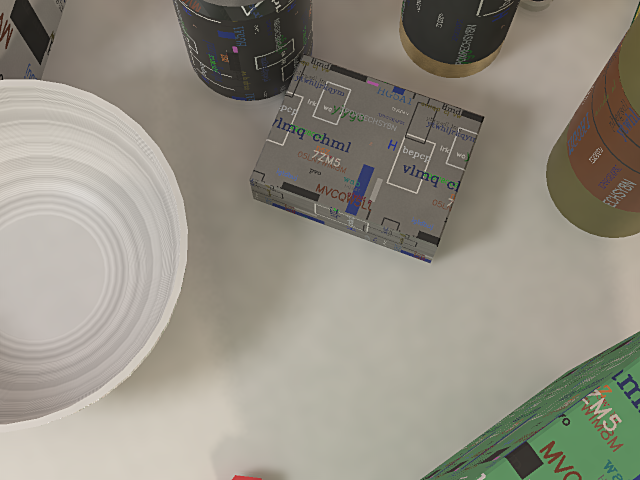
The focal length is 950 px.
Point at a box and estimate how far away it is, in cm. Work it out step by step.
Position in the image: (365, 157)
Endpoints: (273, 123), (457, 189)
Size in the image = √((457 - 273)² + (189 - 123)²) = 195 px
Physical size ≈ 8.8 cm
Distance = focal length × physical size / size in the image = 950 × 8.8 / 195 = 42.9 cm
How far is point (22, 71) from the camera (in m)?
0.44
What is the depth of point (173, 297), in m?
0.38
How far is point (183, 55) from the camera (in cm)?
47.1
